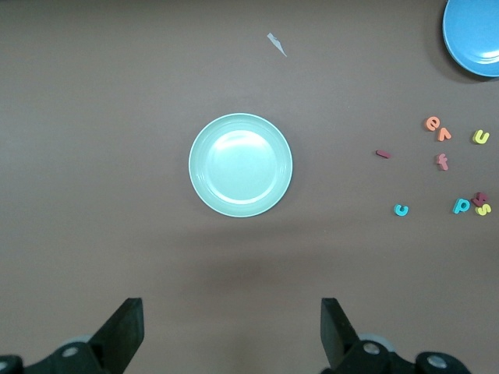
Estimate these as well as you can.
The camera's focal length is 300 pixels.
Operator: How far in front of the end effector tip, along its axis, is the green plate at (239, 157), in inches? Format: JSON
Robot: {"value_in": 17.2}
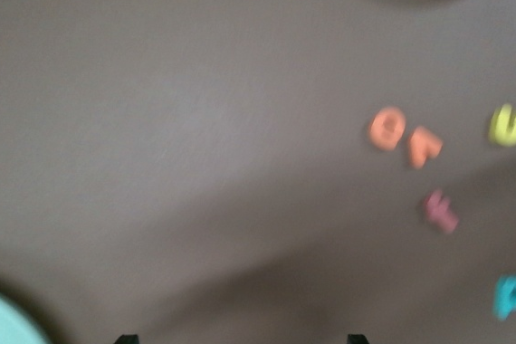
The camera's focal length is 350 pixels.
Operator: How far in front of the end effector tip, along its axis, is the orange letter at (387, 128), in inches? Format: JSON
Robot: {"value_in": 4.2}
